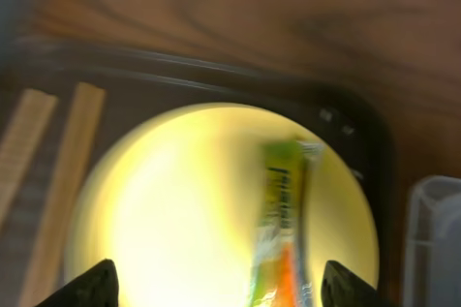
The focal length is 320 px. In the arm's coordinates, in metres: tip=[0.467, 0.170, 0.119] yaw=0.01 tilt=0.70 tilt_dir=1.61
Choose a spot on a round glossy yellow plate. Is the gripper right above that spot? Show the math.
Round glossy yellow plate: pixel (170, 203)
Spot straight below the gripper: (220, 274)
Error right in the picture ~ -0.035 m
Error up in the picture ~ 0.046 m
Picture right, in the arm's axes = (cos(yaw), sin(yaw)) = (cos(0.01), sin(0.01)) = (1.000, 0.010)
Picture up, in the arm's axes = (-sin(yaw), cos(yaw)) = (-0.010, 1.000)
Move = error right * picture right + error up * picture up = -0.035 * (1.000, 0.010) + 0.046 * (-0.010, 1.000) = (-0.035, 0.046) m
Goal = tip + move = (0.467, 0.170) + (-0.035, 0.046) = (0.432, 0.216) m
Distance to move = sqrt((-0.035)**2 + 0.046**2) = 0.058 m
Lined up (within 0.02 m)? 0.058 >= 0.02, so no
